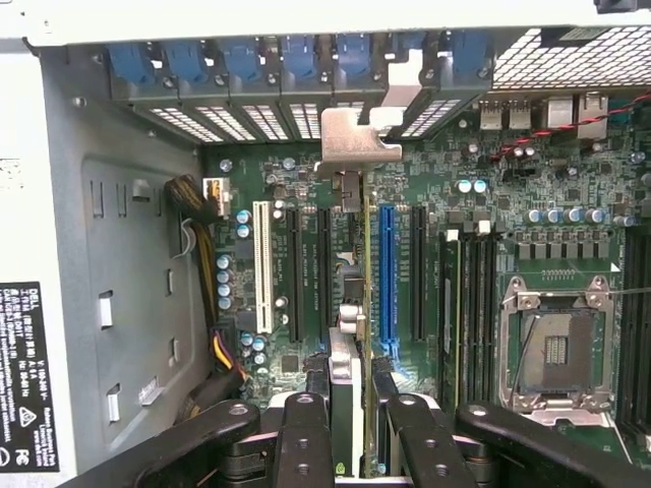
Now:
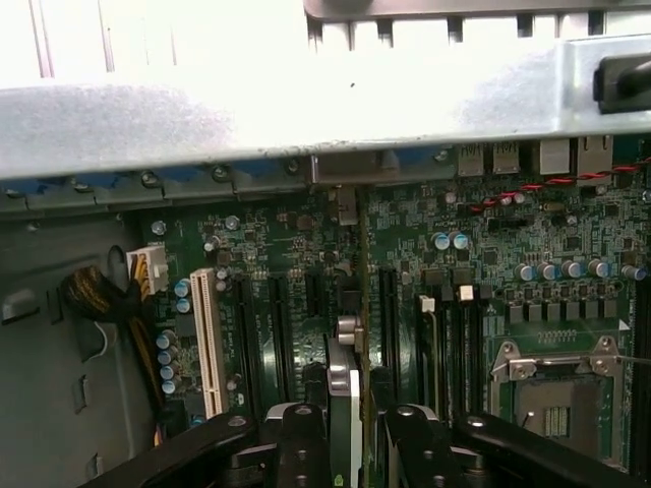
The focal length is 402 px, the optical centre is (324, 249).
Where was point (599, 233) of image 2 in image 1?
[595, 187]
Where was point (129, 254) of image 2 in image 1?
[205, 180]
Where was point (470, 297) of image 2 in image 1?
[487, 230]
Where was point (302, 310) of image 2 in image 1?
[343, 242]
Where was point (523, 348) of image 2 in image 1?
[529, 283]
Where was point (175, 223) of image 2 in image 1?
[239, 162]
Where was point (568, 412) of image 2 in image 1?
[566, 341]
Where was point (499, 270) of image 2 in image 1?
[511, 215]
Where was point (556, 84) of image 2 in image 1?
out of view
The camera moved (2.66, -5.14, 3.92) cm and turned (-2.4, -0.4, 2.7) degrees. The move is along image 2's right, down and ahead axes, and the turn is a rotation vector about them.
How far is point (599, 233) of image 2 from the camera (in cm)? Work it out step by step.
In image 1: (595, 187)
Lens distortion: small
Corrected for the turn = (595, 187) rotated by (2.4, 0.4, -2.7) degrees = (598, 156)
Parallax in y = 156 - 233 = -77 px
Pixels from centre = 156 - 249 = -93 px
Depth = (focal length * move down - pixels from centre * move ahead) / parallax = (402 * (-5.14) - (-93) * 3.92) / (-77) = (-2066.28 - (-364.56)) / (-77) = -1701.72 / (-77) = 22.1 cm
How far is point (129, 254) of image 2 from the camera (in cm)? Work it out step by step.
In image 1: (205, 180)
Lens distortion: small
Corrected for the turn = (205, 180) rotated by (2.4, 0.4, -2.7) degrees = (204, 168)
Parallax in y = 168 - 254 = -86 px
Pixels from centre = 168 - 249 = -81 px
Depth = (focal length * move down - pixels from centre * move ahead) / parallax = (402 * (-5.14) - (-81) * 3.92) / (-86) = (-2066.28 - (-317.52)) / (-86) = -1748.76 / (-86) = 20.3 cm
